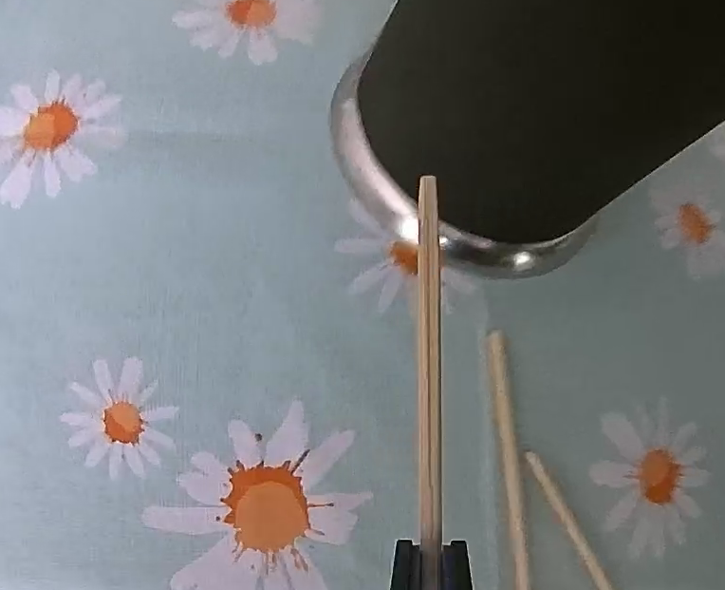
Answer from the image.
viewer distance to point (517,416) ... 0.195 meters.
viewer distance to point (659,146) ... 0.151 meters.
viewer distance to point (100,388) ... 0.163 meters.
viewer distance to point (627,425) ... 0.207 meters.
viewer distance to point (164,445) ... 0.162 meters.
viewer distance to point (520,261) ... 0.213 meters.
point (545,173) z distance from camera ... 0.168 meters.
